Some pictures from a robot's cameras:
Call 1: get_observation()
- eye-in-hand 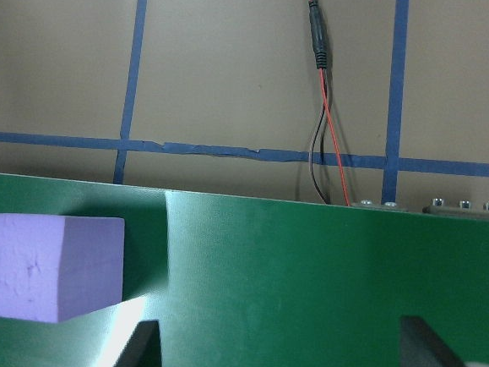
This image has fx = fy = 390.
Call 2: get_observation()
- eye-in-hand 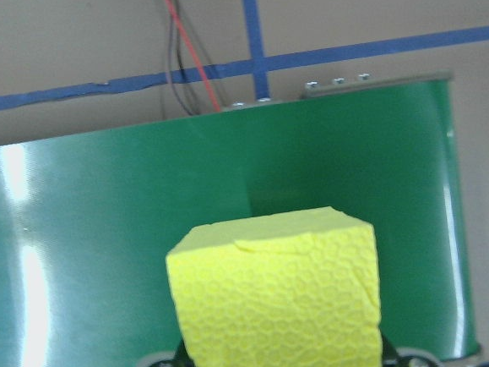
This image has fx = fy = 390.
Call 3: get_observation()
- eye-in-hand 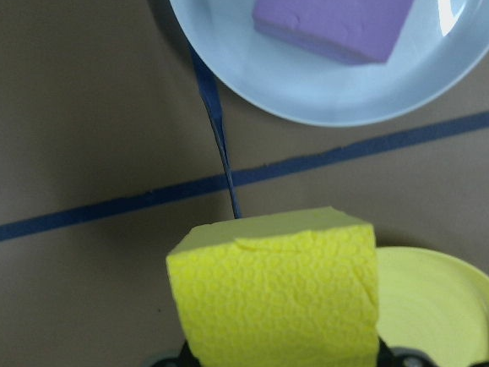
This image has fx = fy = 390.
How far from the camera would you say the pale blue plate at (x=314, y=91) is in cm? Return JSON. {"result_cm": 22.6}
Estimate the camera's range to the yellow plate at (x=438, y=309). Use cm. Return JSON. {"result_cm": 26.4}
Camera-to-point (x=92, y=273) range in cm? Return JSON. {"result_cm": 25.5}
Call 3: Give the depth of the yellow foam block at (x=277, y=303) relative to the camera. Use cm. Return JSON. {"result_cm": 11.8}
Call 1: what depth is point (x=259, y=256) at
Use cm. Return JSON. {"result_cm": 24.9}
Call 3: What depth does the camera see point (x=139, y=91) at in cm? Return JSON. {"result_cm": 22.7}
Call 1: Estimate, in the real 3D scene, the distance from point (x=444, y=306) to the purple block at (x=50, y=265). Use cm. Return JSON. {"result_cm": 22.4}
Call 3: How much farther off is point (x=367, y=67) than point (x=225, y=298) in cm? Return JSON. {"result_cm": 10.2}
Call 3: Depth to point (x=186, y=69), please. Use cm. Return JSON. {"result_cm": 22.5}
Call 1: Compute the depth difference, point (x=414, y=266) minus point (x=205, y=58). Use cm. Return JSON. {"result_cm": -13.0}
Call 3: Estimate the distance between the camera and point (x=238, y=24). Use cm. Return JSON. {"result_cm": 21.6}
